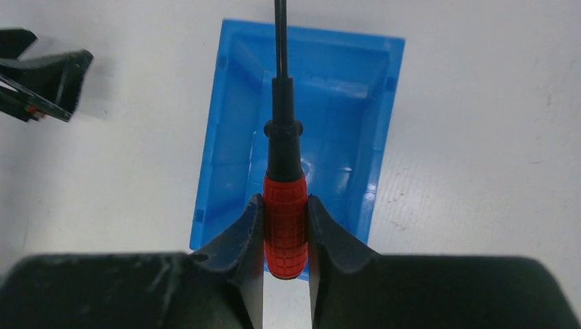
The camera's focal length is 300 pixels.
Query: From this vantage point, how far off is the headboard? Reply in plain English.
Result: I'd need a view that shows the headboard, and this one doesn't.
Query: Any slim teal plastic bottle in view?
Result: no
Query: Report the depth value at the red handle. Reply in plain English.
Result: The depth is 131 millimeters.
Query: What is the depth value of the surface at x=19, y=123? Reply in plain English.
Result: 417 millimeters, roughly.
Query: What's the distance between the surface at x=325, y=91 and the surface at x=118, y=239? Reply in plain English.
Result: Roughly 339 millimeters in a straight line.
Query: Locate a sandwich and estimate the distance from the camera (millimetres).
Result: I'd need a view that shows the sandwich, and this one doesn't.
